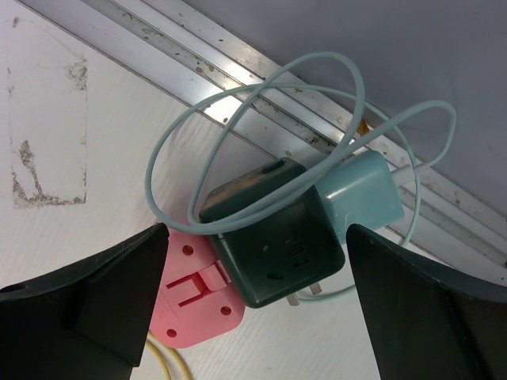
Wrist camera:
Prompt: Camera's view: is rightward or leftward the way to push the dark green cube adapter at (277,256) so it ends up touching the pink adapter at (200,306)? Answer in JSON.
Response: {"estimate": "leftward"}

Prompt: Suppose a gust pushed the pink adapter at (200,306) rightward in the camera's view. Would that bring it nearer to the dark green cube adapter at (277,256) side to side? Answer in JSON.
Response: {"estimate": "yes"}

